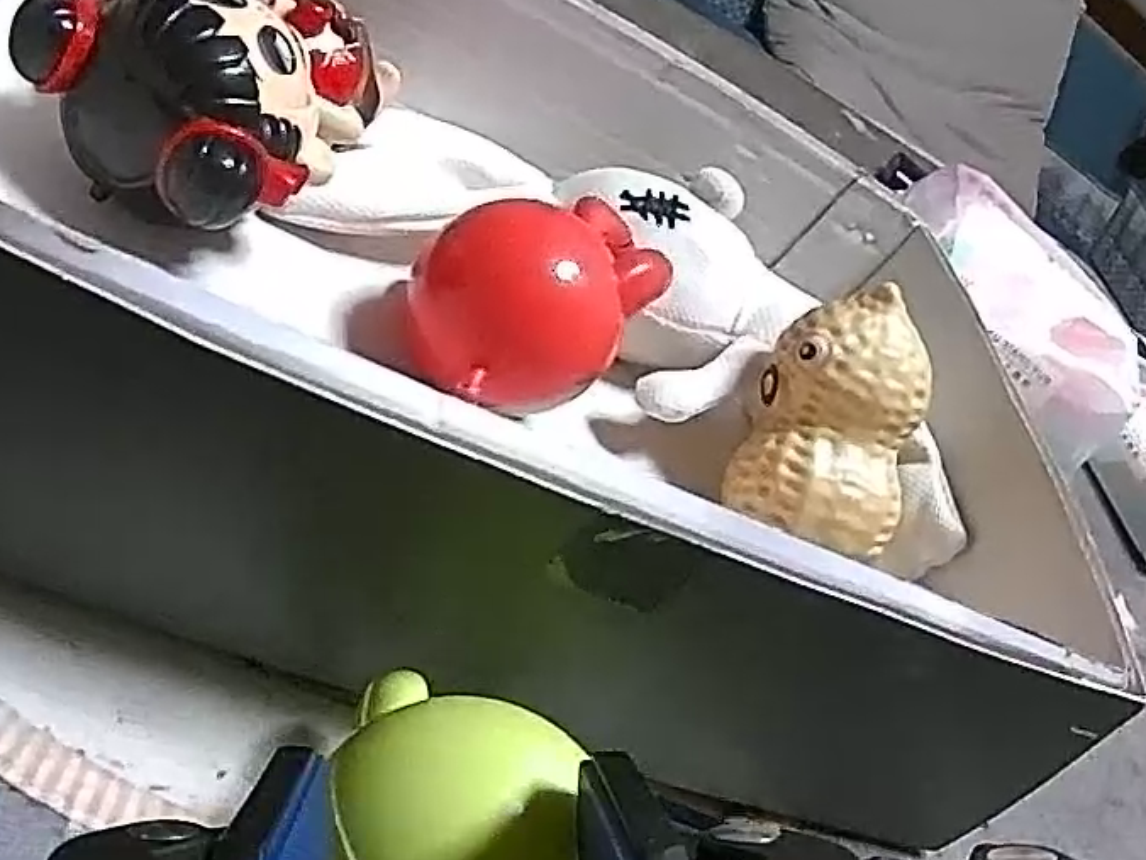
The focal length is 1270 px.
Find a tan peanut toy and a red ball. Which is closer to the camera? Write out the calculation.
Tan peanut toy: at (838, 404), depth ≈ 29.5 cm
Red ball: at (528, 297), depth ≈ 26.8 cm
Comparison: 26.8 < 29.5
Closer: red ball
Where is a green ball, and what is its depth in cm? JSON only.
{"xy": [451, 794], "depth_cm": 16.3}
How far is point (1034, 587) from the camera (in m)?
0.294
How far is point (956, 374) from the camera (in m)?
0.347
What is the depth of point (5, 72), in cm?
28.4
